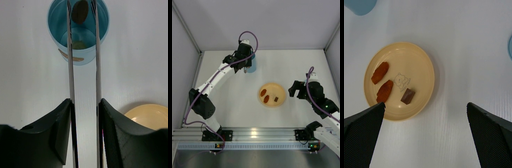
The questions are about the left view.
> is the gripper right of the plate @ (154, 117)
No.
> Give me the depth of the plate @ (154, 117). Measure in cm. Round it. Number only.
37
